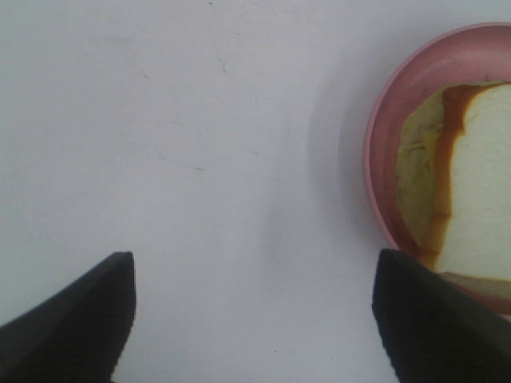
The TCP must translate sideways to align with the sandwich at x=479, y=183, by 14.9 cm to the right.
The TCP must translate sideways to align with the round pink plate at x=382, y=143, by 10.0 cm to the right.
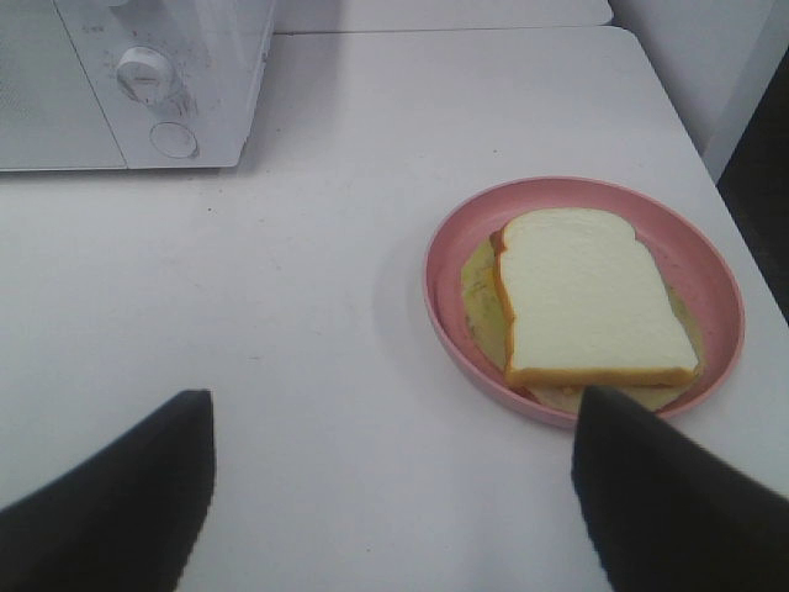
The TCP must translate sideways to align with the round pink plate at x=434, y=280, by 3.5 cm to the right.
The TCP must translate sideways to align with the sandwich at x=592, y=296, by 12.9 cm to the right.
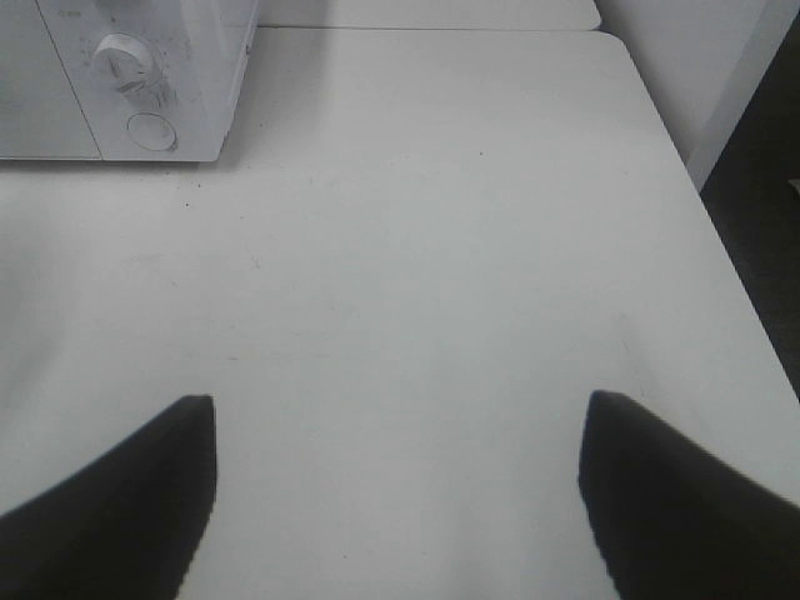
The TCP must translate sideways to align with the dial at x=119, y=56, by 18.0 cm to the left.
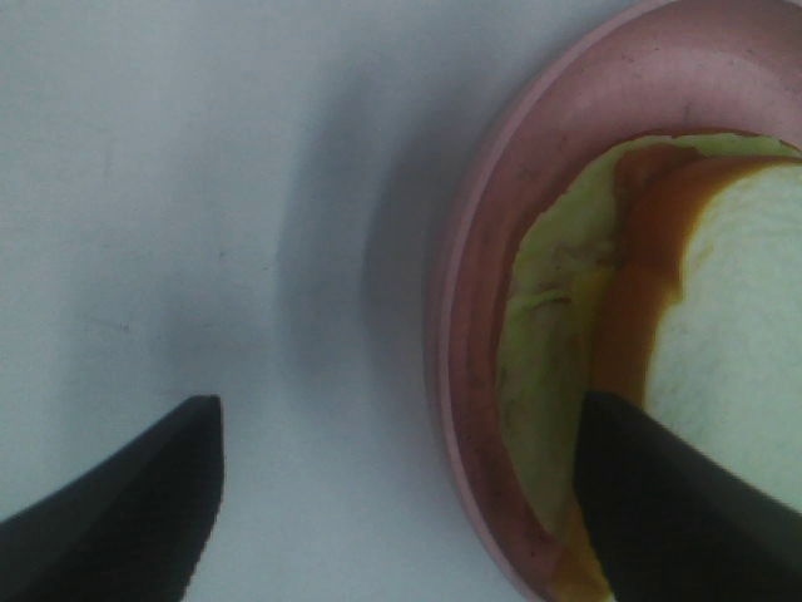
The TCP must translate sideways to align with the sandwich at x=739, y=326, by 9.4 cm to the right.
